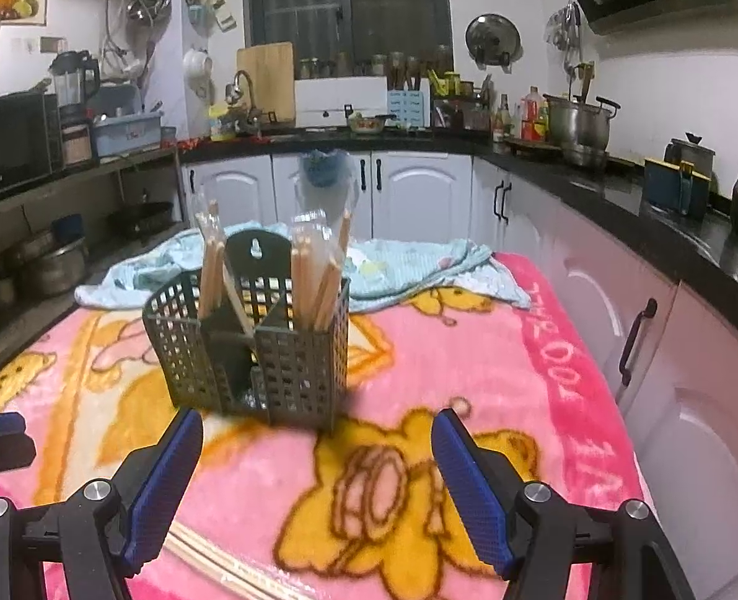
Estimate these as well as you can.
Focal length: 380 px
Which of these two is further from the camera: point (636, 299), point (523, 450)?
Answer: point (636, 299)
How far would I have to move to get from point (183, 6) to point (57, 204) in a straight line (cm)? Round it. Digits only.
Answer: 122
how far apart point (523, 450) and point (134, 222)
Measure in cm. Round it. Digits only.
Answer: 155
What depth does the camera see point (134, 222) at (cm)? Round it. Digits only.
Answer: 131
Camera-to-point (183, 6) range (cm)? Round it. Digits only.
Answer: 136
